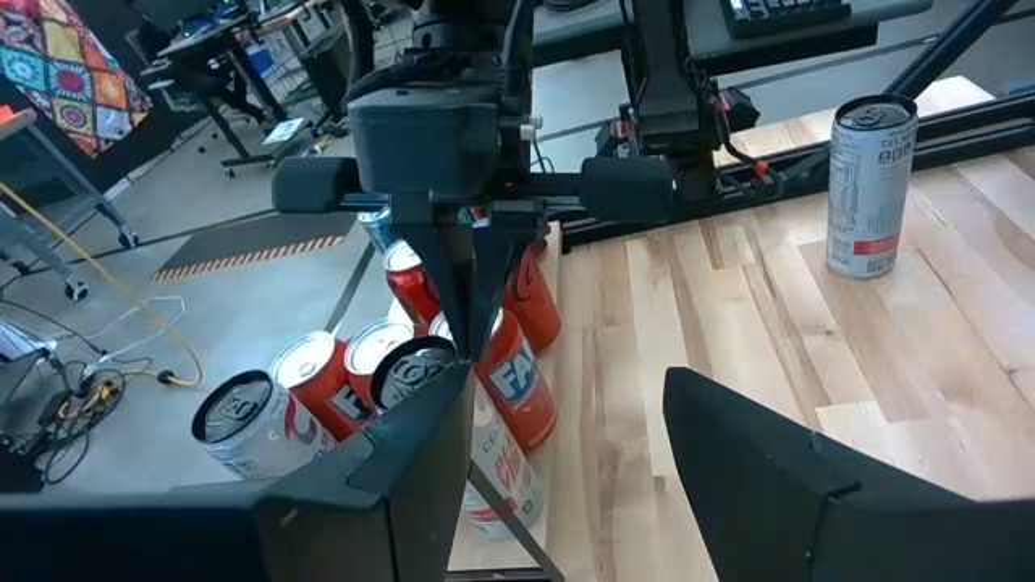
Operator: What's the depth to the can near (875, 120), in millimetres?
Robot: 402 millimetres
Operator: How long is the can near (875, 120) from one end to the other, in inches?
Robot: 6.2 inches
